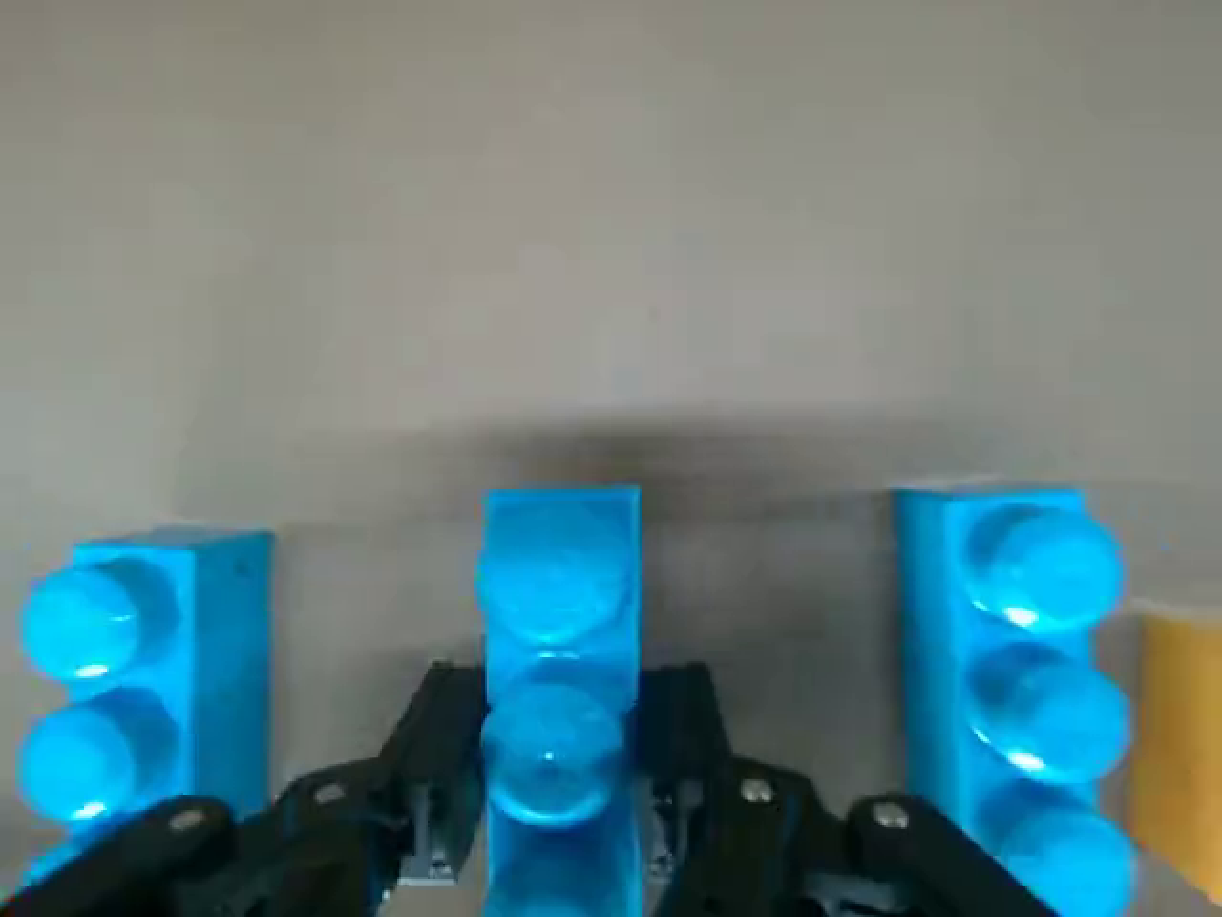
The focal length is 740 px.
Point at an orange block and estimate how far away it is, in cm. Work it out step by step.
Location: (1184, 717)
Edge pixels: (1173, 612), (1173, 868)
Apparent span = 868 - 612 = 256 px
True span ~ 6.6 cm
Distance = focal length * true span / apparent span = 740 * 6.6 / 256 = 19.1 cm
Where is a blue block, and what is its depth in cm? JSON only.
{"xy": [562, 648], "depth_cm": 13.1}
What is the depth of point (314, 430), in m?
0.213
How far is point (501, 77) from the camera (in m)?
0.206
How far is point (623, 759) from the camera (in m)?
0.122
